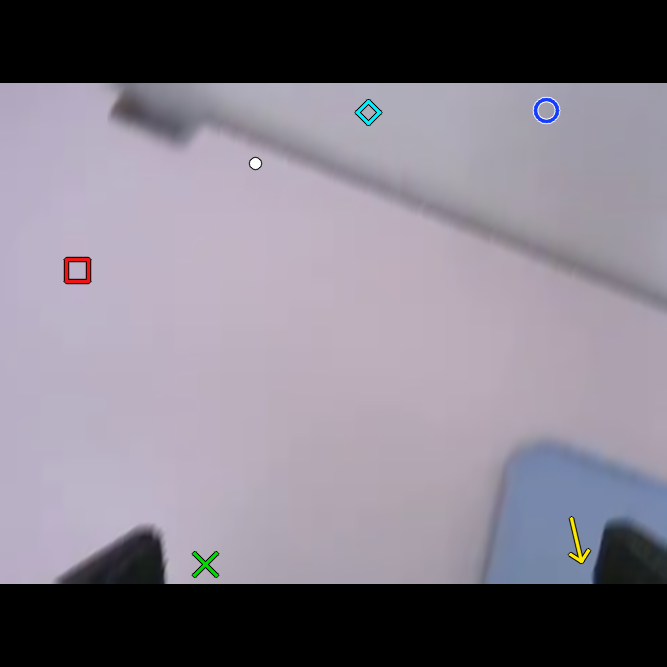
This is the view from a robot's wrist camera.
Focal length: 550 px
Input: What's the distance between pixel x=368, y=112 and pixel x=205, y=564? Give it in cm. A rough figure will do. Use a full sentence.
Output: The real-world distance between pixel x=368, y=112 and pixel x=205, y=564 is approximately 35 cm.
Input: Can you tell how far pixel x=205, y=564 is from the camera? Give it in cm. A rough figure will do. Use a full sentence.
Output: The camera depth at pixel x=205, y=564 is 35 cm.
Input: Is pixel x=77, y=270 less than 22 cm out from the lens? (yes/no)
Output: no
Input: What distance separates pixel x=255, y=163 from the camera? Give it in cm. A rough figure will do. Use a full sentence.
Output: Measured from the camera, pixel x=255, y=163 is 47 cm away.
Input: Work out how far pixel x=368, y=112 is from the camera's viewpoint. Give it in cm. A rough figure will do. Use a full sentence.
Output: The photo places pixel x=368, y=112 at a depth of 43 cm.
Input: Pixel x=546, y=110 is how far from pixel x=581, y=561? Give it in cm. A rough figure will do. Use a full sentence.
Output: Pixel x=581, y=561 and pixel x=546, y=110 are 32 cm apart.
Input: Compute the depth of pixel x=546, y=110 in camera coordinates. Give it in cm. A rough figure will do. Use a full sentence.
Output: Along the camera's viewing axis, pixel x=546, y=110 is 38 cm out.
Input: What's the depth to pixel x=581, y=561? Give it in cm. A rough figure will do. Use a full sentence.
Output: In camera coordinates, pixel x=581, y=561 has a depth of 38 cm.
